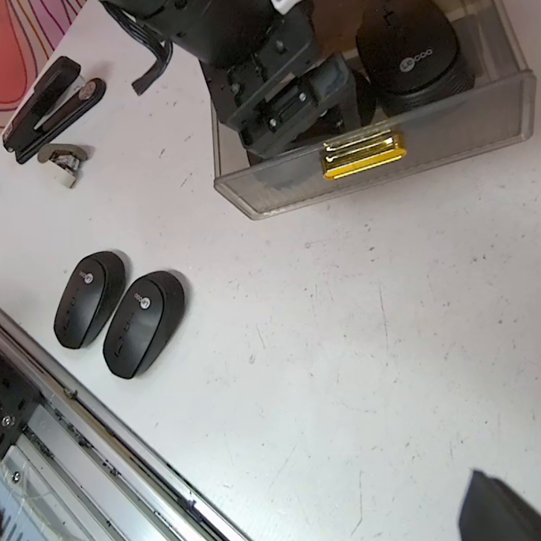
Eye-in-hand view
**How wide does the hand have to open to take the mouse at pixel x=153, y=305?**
Roughly 5.6 cm

